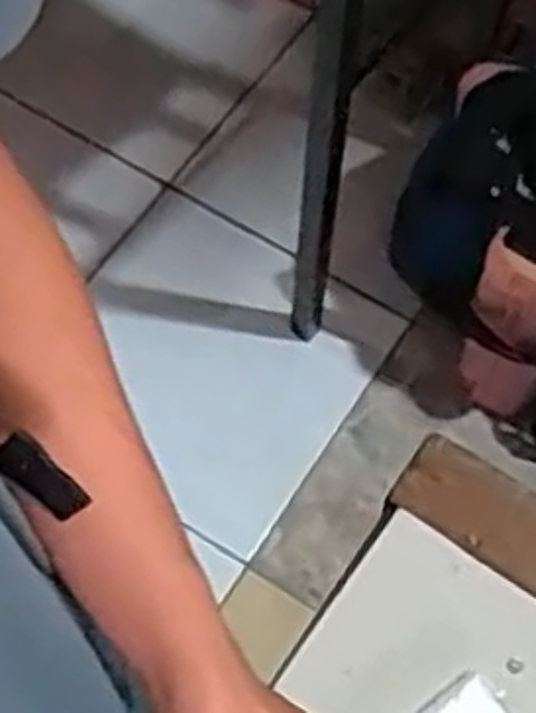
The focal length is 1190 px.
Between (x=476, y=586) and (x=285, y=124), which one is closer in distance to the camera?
(x=476, y=586)

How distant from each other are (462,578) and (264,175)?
109.2 cm

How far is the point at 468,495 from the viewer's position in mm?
696

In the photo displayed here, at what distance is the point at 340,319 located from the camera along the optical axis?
1619 millimetres

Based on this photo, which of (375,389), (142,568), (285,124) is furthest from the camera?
(285,124)

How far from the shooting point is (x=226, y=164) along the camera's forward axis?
170.1cm

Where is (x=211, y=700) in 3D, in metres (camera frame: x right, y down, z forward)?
(-0.022, 0.135, 0.471)

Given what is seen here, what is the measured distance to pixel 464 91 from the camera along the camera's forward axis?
1413mm

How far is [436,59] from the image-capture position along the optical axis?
5.778 ft

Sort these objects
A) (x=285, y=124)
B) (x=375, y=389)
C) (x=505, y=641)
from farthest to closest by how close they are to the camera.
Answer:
(x=285, y=124)
(x=375, y=389)
(x=505, y=641)

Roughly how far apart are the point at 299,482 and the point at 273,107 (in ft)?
1.846

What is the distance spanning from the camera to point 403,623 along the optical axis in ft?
2.188

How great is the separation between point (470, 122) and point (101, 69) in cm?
60.1

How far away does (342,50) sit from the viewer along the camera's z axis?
1156mm

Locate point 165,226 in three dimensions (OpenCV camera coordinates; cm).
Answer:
(-14.2, -18.1, 166.9)

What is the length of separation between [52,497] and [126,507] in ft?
0.147

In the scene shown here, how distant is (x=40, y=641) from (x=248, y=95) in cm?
143.1

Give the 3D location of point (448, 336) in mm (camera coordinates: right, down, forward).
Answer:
(235, -26, 1533)

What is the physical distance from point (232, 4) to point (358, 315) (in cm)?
61.2

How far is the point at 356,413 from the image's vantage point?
1.550 m

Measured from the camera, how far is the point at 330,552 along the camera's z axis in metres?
1.455

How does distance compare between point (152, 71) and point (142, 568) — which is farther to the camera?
point (152, 71)

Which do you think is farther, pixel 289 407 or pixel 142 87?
pixel 142 87
